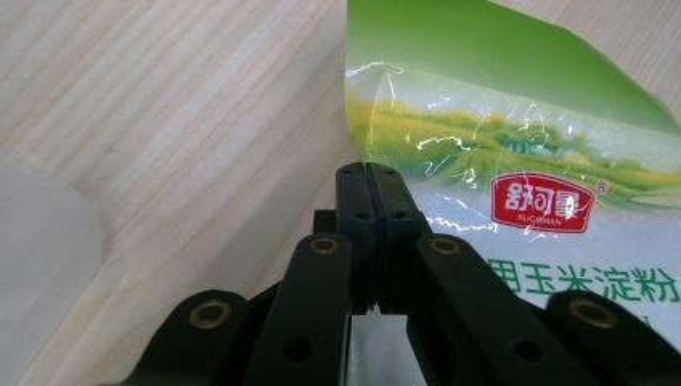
What's the 3D distance the spot at pixel (354, 160) to the bag @ (521, 151) in cm? Tell me briefly. Don't guess: give "unknown" if it isn't shown.
Roughly 6.3 cm.
Work out how far the spot at pixel (183, 61) is from the camera's viewpoint. Give it in cm. Tell me briefly.
It's roughly 13.1 cm from the lens.
